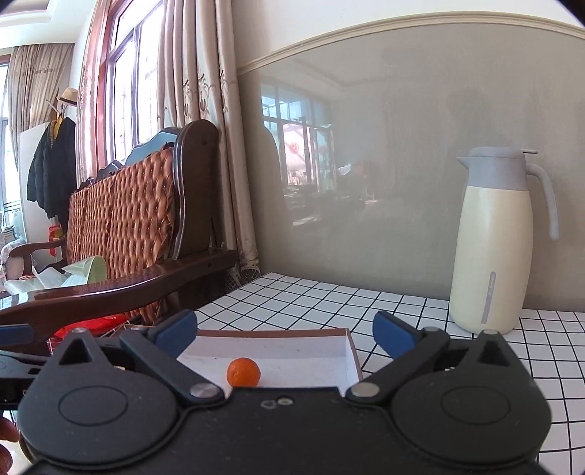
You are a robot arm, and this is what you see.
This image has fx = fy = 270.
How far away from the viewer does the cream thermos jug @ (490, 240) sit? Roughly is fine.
0.29 meters.
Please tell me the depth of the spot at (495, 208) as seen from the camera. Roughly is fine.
0.28 meters.
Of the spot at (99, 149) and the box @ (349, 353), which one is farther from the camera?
The spot at (99, 149).
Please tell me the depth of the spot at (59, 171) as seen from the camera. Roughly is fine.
1.48 meters.
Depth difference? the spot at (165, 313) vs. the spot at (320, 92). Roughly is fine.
0.08 meters.
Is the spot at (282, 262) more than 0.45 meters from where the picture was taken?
Yes.
